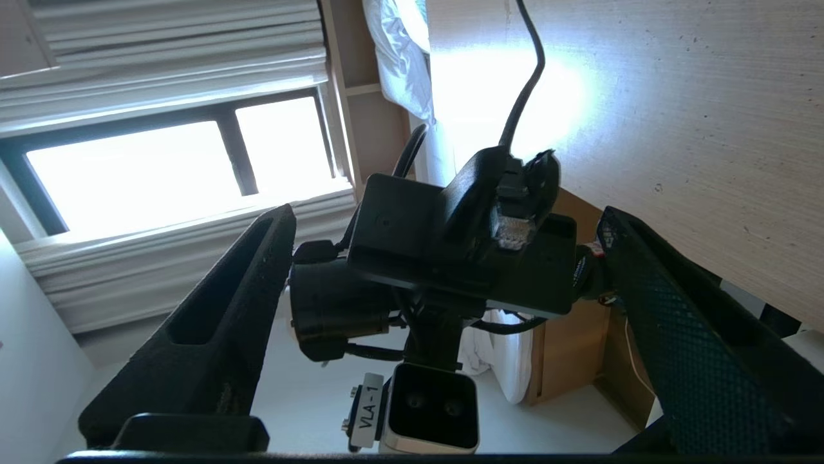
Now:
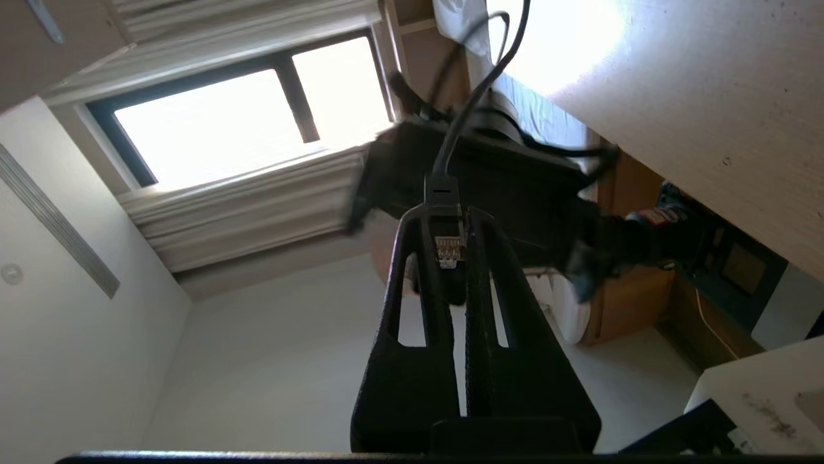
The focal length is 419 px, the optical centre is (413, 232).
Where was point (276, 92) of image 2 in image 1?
[216, 144]
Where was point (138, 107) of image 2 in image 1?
[56, 149]
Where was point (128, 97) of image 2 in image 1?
[45, 138]
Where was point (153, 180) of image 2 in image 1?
[63, 229]
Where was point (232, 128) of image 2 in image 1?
[164, 177]
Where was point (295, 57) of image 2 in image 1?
[238, 110]
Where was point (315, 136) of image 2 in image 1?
[254, 190]
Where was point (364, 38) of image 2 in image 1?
[311, 98]
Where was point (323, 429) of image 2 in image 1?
out of view
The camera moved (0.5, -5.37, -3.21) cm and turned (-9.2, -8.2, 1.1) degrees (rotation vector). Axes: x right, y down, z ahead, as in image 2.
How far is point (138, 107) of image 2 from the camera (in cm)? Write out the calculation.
In image 1: (56, 149)
Lens distortion: small
With the camera's turn undone = (56, 149) rotated by (9.2, 8.2, -1.1) degrees = (135, 95)
Disparity in y = 95 − 107 = -12 px
Pixels from centre = 95 − 232 = -137 px
Depth = (focal length × move down − pixels from centre × move ahead) ÷ disparity = (419 × (-5.37) − (-137) × (-3.21)) ÷ (-12) = (-2250.03 − 439.77) ÷ (-12) = -2689.8 ÷ (-12) = 224.2 cm
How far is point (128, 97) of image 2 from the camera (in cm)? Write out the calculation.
In image 1: (45, 138)
Lens distortion: small
With the camera's turn undone = (45, 138) rotated by (9.2, 8.2, -1.1) degrees = (124, 85)
Disparity in y = 85 − 97 = -12 px
Pixels from centre = 85 − 232 = -147 px
Depth = (focal length × move down − pixels from centre × move ahead) ÷ disparity = (419 × (-5.37) − (-147) × (-3.21)) ÷ (-12) = (-2250.03 − 471.87) ÷ (-12) = -2721.9 ÷ (-12) = 226.8 cm
